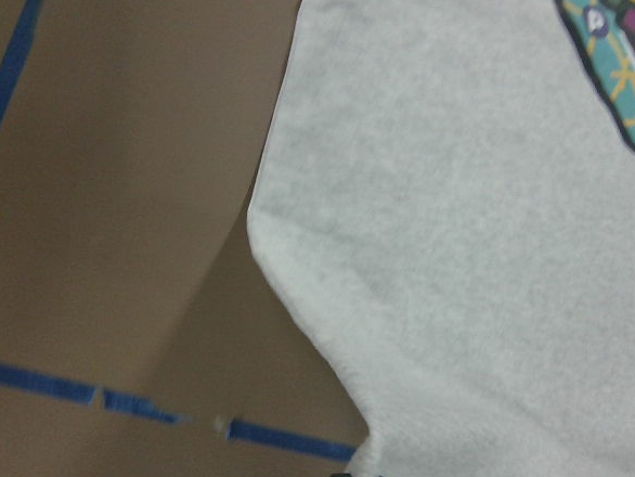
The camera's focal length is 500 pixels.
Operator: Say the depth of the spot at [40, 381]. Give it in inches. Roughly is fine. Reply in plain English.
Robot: The spot at [40, 381] appears at a camera distance of 10 inches.
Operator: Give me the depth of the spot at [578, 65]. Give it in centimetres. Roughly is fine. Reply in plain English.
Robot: The distance between the lens and the spot at [578, 65] is 35 centimetres.
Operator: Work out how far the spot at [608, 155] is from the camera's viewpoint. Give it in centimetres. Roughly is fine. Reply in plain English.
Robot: Seen from the camera, the spot at [608, 155] lies at a depth of 35 centimetres.
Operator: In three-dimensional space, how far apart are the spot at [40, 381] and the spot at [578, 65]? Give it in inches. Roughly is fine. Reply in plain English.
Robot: The spot at [40, 381] and the spot at [578, 65] sit about 15 inches from each other.
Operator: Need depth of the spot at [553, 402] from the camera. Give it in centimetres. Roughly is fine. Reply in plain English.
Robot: From where the picture was taken, the spot at [553, 402] is about 33 centimetres away.
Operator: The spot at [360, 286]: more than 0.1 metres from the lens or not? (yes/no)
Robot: yes
